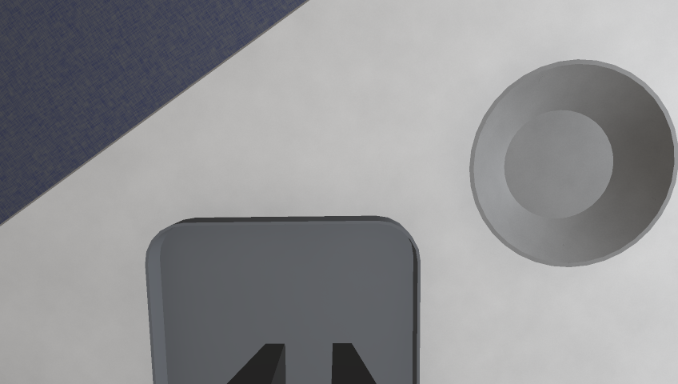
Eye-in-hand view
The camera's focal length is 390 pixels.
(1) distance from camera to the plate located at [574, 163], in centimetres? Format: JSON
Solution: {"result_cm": 29.0}
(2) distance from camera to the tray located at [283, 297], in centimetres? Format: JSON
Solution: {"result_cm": 30.5}
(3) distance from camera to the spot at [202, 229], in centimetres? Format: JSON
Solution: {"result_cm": 30.0}
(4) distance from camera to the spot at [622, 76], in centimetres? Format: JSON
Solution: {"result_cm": 26.5}
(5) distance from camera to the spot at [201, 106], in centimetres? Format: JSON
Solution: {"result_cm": 29.4}
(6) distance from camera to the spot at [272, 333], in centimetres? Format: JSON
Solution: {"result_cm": 30.8}
